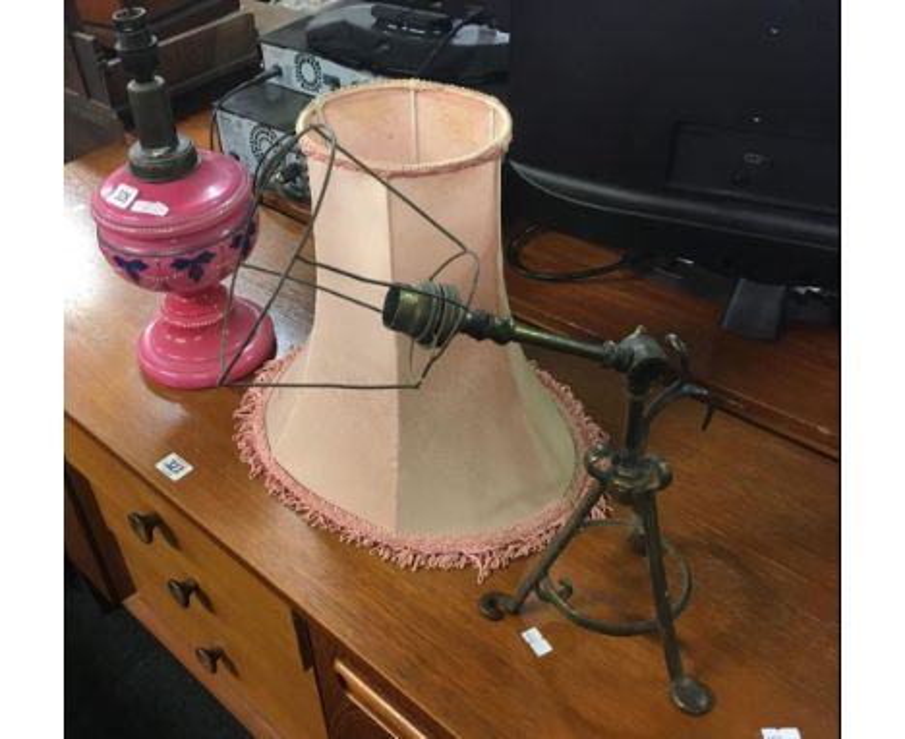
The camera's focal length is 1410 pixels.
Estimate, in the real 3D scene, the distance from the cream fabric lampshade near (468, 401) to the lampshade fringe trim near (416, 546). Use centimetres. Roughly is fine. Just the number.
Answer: 15
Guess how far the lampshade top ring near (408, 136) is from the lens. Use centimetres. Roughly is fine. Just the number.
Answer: 128
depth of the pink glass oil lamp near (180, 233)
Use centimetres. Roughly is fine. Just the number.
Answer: 143
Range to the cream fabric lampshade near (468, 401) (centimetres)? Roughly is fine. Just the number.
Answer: 126
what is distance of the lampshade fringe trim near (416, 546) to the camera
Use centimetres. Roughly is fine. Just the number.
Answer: 132
